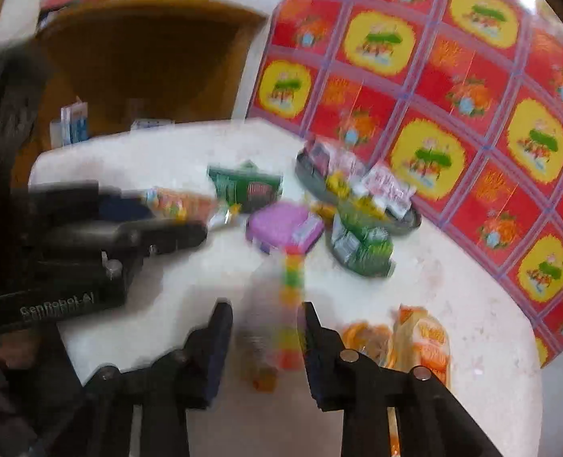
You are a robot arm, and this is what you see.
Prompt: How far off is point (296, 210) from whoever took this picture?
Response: It's about 19.7 cm away.

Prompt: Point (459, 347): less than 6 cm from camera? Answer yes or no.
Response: no

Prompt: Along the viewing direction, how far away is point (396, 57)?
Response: Depth: 28.9 cm.

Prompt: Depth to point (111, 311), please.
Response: It's 10.1 cm away.

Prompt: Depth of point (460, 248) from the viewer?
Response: 30.9 cm.

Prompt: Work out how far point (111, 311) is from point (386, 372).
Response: 13.1 cm

